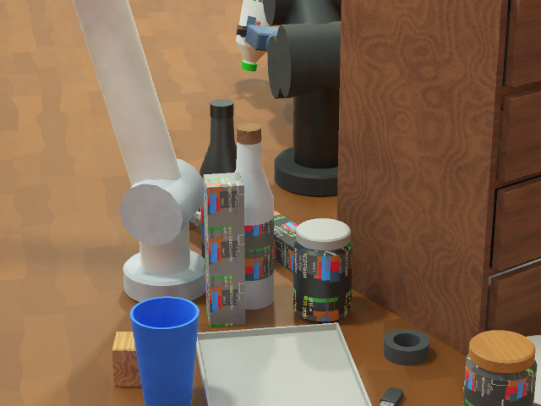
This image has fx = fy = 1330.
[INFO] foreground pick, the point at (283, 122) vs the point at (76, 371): The point at (76, 371)
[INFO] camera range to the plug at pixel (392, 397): 1.45m
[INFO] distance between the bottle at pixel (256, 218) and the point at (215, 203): 0.08m
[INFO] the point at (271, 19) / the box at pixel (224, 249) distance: 0.56m
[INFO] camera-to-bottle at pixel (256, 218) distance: 1.61m
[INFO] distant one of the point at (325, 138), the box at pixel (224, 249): The point at (325, 138)
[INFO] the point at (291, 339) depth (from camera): 1.58m
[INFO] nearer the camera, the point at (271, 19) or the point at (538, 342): The point at (538, 342)
